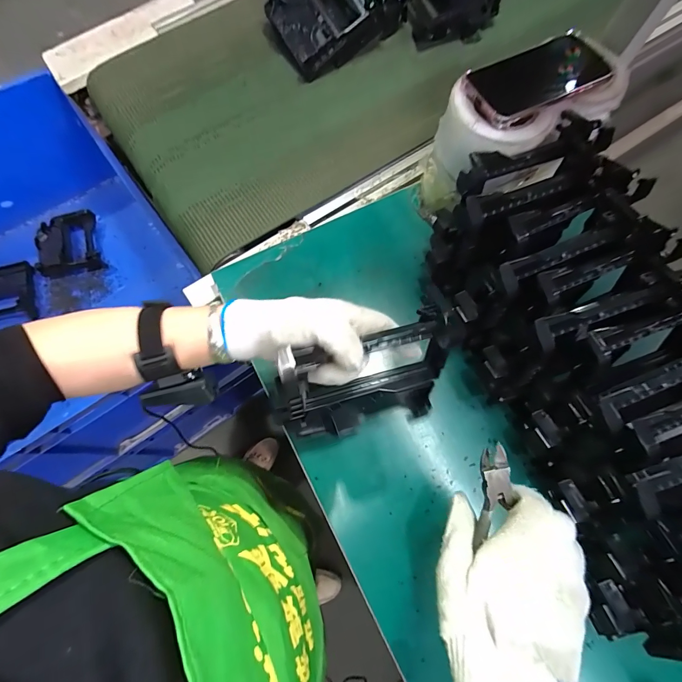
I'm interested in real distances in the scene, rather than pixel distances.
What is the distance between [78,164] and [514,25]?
116.6 centimetres

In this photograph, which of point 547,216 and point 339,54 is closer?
point 547,216

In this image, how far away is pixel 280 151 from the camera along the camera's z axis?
61.4 centimetres

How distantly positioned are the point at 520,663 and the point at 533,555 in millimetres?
63

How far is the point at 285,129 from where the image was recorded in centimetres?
62.4

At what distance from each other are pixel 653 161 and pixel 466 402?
205.8 cm

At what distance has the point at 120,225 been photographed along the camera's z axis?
1094 mm

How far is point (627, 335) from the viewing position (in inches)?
14.02

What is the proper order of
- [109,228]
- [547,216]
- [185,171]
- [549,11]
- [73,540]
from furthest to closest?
[109,228] → [549,11] → [185,171] → [547,216] → [73,540]

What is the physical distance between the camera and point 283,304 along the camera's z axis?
33.2cm

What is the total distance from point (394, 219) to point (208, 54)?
1.623 feet

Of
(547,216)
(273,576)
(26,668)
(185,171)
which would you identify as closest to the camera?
(26,668)

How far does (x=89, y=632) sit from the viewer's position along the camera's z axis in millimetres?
164

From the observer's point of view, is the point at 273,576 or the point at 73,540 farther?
the point at 273,576

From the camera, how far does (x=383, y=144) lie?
0.61 metres

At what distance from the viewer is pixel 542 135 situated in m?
0.41

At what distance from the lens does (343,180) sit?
1.940 ft

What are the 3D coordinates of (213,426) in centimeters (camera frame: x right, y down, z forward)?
(-42.5, 28.6, 122.3)

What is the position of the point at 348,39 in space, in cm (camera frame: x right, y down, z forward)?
(1.2, -50.6, 61.4)

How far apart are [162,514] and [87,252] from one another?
41.23 inches

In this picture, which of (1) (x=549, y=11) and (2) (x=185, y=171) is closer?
(2) (x=185, y=171)

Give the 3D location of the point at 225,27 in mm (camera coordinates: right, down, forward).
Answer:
(-218, -594, 694)

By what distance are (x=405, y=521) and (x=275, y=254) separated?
1.259 ft
